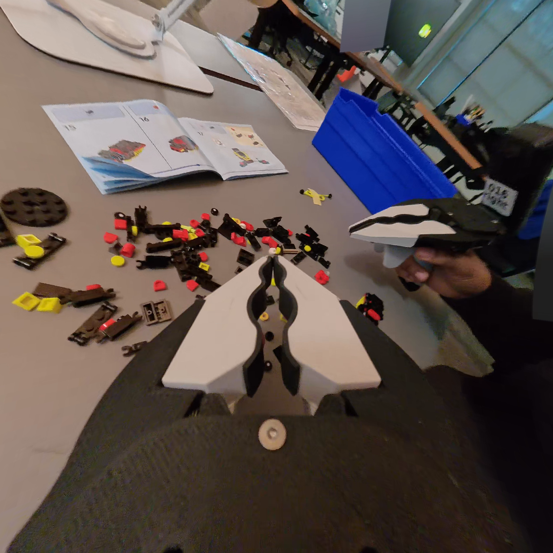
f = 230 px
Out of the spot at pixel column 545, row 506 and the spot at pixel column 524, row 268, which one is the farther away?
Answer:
The spot at pixel column 524, row 268
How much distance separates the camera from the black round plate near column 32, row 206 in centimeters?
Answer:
15.7cm
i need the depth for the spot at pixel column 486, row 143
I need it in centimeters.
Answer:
128.2cm
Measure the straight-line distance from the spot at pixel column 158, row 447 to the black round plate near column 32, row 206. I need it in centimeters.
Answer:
19.6cm
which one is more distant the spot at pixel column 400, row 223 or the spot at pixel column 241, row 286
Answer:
The spot at pixel column 400, row 223
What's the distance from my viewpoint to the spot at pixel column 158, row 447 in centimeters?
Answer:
4.8cm
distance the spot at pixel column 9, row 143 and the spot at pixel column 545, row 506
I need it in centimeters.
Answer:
45.8cm
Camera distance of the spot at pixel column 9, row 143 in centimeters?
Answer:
17.3cm
